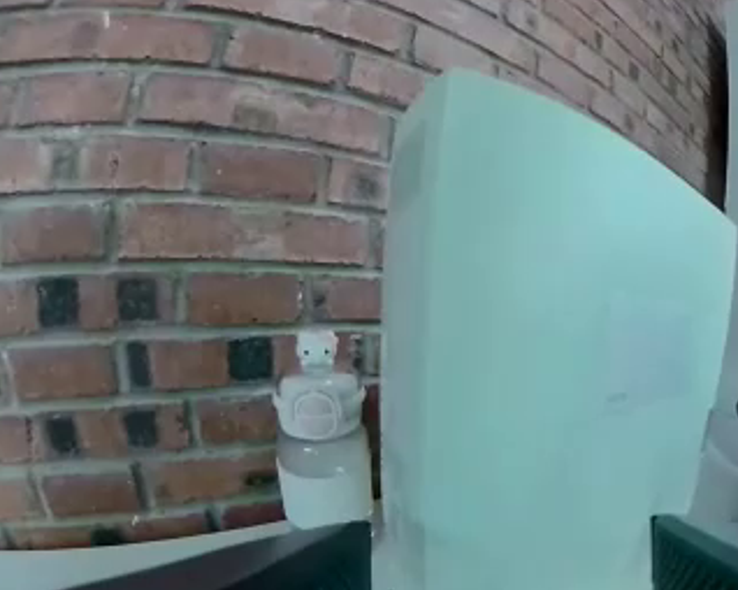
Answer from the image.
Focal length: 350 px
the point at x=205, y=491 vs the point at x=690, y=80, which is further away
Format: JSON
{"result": "point at x=690, y=80"}
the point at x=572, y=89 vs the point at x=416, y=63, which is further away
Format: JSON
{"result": "point at x=572, y=89"}
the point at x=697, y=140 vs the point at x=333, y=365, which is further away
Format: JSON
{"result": "point at x=697, y=140"}
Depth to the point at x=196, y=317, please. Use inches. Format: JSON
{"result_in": 13.1}
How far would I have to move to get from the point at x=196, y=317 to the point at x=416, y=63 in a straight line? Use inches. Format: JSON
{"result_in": 13.4}
